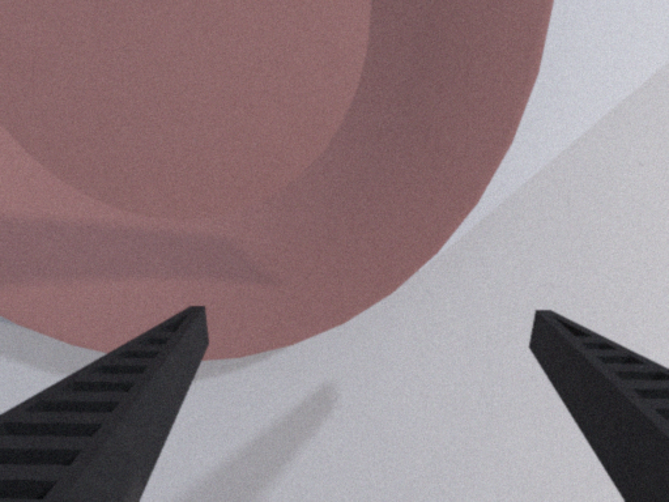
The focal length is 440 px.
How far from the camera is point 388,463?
23.3 centimetres

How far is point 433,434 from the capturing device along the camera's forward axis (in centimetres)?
22.6

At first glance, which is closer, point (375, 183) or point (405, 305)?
point (375, 183)

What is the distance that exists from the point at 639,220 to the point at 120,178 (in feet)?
0.709

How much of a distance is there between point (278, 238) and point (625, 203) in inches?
5.69

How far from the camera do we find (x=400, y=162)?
6.62 inches

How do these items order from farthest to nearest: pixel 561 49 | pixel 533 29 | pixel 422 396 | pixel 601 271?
pixel 422 396 → pixel 601 271 → pixel 561 49 → pixel 533 29

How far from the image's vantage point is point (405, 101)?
16.4 centimetres

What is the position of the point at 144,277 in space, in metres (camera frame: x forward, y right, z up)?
(0.187, -0.080, -0.011)

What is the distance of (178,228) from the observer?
186mm

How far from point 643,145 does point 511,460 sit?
163mm

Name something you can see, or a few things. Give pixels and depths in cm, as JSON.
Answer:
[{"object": "plate", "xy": [244, 156], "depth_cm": 17.7}]

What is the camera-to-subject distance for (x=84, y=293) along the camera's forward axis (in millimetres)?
185

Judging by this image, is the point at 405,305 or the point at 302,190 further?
the point at 405,305

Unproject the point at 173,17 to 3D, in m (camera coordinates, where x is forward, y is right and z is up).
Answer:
(0.161, -0.058, 0.085)

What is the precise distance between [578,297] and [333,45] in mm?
150

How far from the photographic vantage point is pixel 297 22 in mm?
161

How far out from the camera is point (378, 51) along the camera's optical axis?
16.2cm
